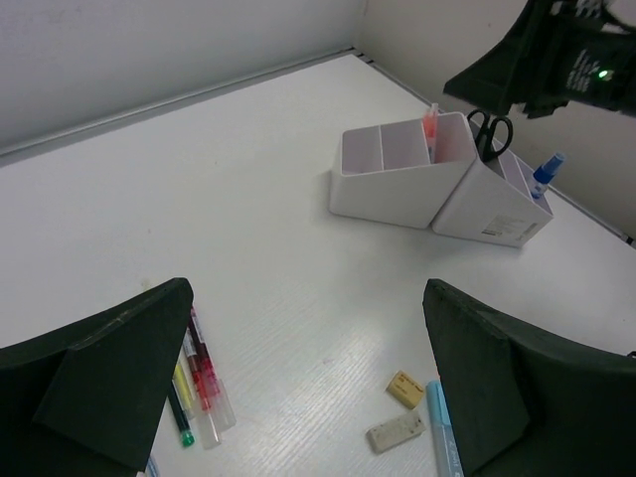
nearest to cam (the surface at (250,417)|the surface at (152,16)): surface at (250,417)
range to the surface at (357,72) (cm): 77.0
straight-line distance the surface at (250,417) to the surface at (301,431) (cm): 4.8
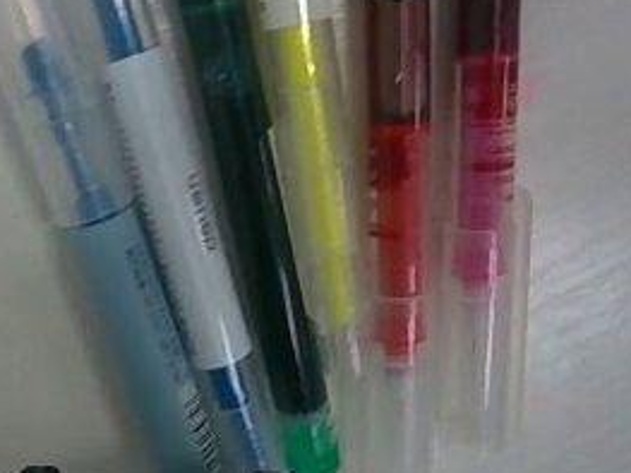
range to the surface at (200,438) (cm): 14.9
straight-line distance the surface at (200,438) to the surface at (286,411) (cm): 1.5
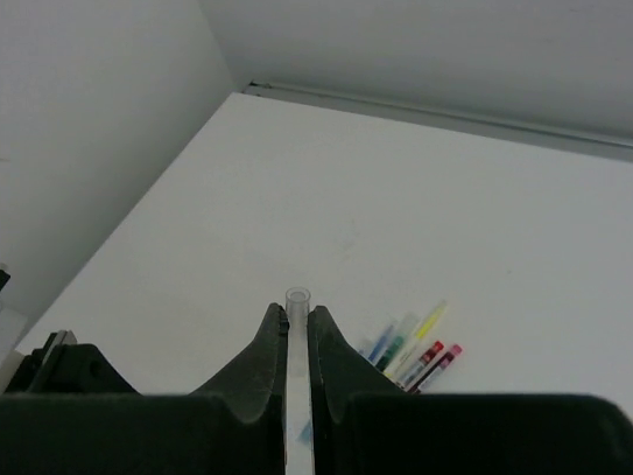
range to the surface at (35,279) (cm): 69.0
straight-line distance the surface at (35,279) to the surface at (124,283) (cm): 19.2
